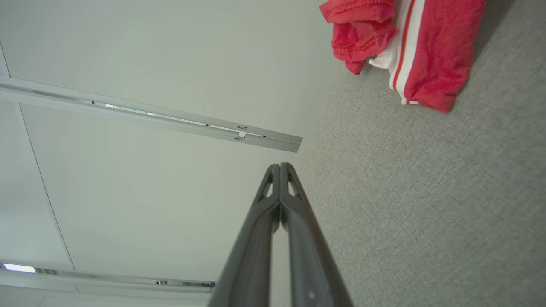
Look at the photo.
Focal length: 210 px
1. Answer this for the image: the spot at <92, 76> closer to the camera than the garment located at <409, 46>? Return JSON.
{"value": false}
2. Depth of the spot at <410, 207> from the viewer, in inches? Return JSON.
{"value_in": 6.5}
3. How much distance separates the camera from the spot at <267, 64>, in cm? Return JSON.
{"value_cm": 69.3}
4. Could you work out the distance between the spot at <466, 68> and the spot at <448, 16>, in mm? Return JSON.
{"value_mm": 37}
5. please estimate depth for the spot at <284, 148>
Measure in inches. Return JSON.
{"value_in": 33.9}
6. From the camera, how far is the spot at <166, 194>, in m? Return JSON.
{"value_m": 0.940}
